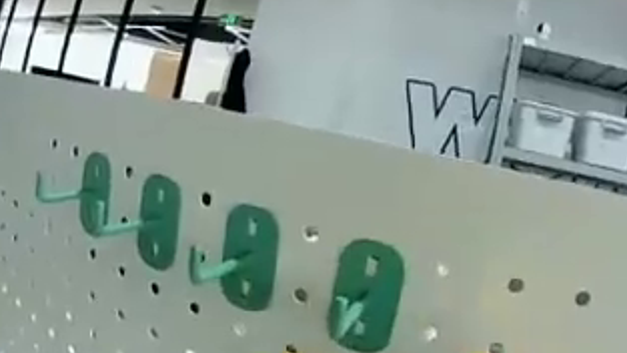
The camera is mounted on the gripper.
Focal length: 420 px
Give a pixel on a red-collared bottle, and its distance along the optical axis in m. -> No red-collared bottle visible.
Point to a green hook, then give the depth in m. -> [365, 295], 0.152 metres
